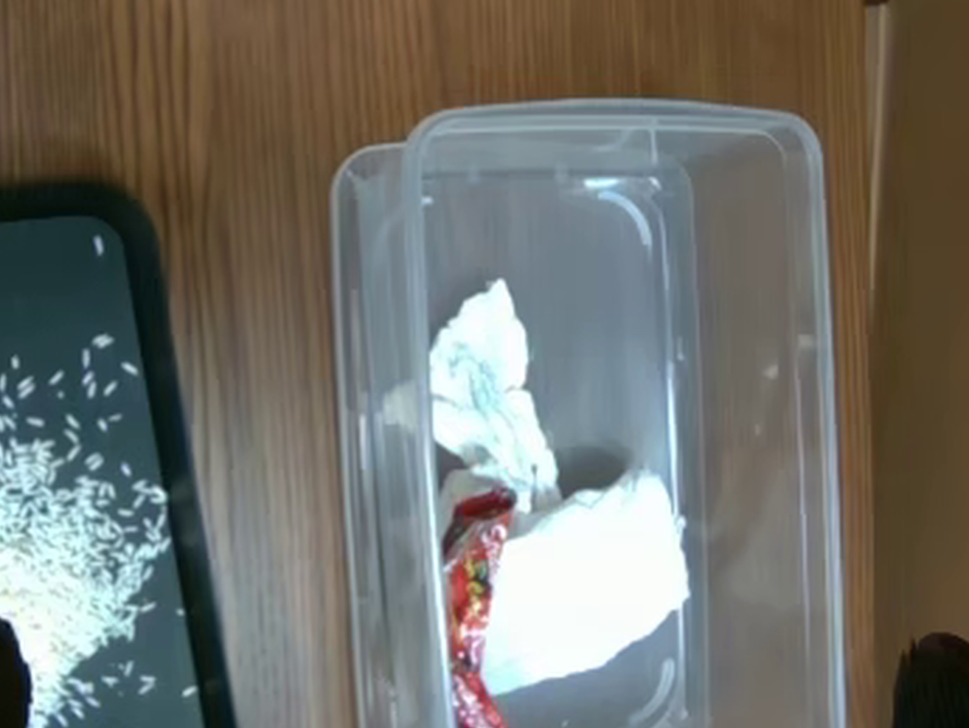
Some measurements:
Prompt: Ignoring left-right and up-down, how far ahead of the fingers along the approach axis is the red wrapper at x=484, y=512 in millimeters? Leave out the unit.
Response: 242

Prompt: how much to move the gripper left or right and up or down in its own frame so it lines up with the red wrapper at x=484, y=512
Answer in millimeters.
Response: 7 right, 157 down

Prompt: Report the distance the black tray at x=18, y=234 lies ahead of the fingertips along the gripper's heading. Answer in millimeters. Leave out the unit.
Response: 267

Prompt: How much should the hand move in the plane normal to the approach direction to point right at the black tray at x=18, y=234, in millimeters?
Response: 176 left, 44 down

